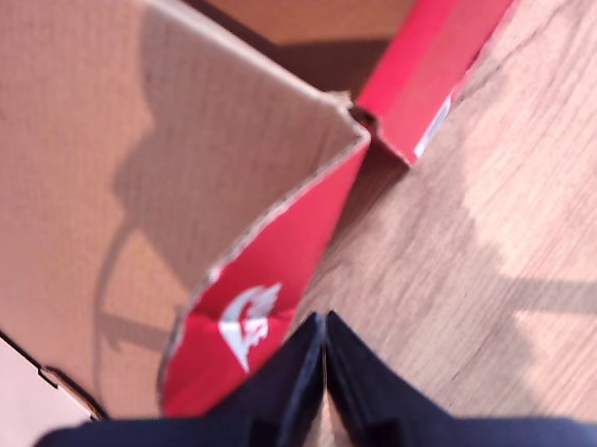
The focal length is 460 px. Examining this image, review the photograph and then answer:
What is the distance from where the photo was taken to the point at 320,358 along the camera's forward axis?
0.363ft

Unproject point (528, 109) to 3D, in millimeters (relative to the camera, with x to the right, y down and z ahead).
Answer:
(87, -43, 176)

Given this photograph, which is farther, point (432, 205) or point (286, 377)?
point (432, 205)

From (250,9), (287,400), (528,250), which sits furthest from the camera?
(250,9)

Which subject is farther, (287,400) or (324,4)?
(324,4)

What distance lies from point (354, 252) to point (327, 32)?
94 mm

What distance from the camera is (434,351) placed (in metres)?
0.188

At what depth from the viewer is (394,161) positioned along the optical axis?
192 mm

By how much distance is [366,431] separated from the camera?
0.075 meters

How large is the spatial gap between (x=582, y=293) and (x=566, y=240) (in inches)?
0.80

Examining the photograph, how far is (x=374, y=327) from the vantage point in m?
0.195

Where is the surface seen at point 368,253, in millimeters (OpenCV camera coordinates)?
(30, 13, 196)

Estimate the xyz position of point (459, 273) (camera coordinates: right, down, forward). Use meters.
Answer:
(0.064, 0.020, 0.185)

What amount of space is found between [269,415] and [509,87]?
156 millimetres

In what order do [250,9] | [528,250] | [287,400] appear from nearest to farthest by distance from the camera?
1. [287,400]
2. [528,250]
3. [250,9]

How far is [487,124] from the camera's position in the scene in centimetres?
18.0

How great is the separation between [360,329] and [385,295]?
1.8 cm

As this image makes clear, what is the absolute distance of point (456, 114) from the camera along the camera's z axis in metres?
0.184

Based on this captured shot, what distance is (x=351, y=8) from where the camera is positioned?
19.5 cm

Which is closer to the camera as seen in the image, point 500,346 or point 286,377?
point 286,377

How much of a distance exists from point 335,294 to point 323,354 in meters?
0.088

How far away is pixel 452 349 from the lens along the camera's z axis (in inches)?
7.32

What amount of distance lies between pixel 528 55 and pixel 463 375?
0.127 metres
